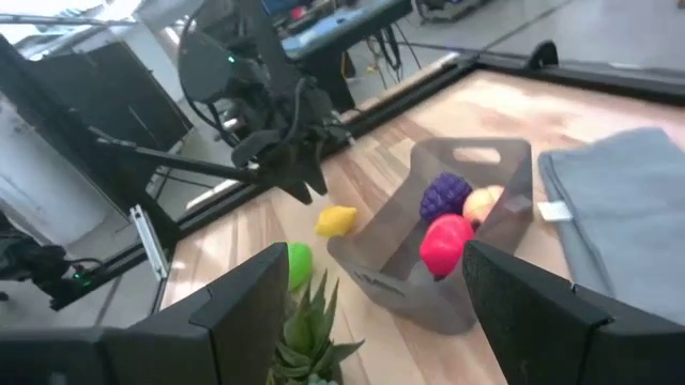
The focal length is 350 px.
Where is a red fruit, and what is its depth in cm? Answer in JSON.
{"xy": [451, 233], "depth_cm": 32.5}
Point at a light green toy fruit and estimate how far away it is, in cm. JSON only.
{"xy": [301, 260], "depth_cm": 42.5}
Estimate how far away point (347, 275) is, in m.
0.418
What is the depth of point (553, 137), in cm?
44.8
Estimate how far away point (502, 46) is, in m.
3.041
